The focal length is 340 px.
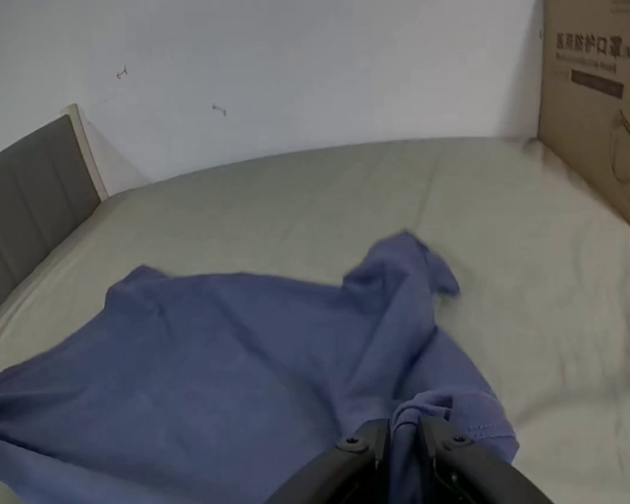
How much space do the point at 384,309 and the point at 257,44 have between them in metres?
0.854

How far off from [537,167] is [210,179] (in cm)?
83.5

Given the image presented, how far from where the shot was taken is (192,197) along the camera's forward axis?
0.834 meters

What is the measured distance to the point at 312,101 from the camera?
903mm

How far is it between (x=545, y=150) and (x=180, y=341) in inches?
34.18

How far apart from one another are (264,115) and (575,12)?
84.7cm

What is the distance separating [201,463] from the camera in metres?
0.237

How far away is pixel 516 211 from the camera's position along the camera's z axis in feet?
1.530

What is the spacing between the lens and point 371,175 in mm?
690

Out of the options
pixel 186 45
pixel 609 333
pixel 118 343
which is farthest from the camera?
pixel 186 45

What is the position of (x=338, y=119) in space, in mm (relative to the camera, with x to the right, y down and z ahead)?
(51, -375, 915)

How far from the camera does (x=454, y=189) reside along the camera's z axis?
1.858 ft

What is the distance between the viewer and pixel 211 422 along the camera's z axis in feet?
0.885

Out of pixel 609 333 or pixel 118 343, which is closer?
pixel 609 333

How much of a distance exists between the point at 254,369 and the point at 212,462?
9.6 cm

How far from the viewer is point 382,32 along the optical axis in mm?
758

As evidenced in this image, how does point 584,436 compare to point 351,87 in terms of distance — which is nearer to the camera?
point 584,436

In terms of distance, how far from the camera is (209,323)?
0.381m

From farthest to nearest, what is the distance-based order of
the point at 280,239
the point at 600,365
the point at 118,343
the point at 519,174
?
the point at 519,174
the point at 280,239
the point at 118,343
the point at 600,365

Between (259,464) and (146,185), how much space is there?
1.111 meters

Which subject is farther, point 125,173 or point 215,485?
point 125,173

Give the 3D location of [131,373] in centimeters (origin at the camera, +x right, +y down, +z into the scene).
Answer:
(-22.2, 13.1, 34.8)

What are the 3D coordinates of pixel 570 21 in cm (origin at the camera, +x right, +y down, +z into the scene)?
(51.5, -54.6, 48.3)
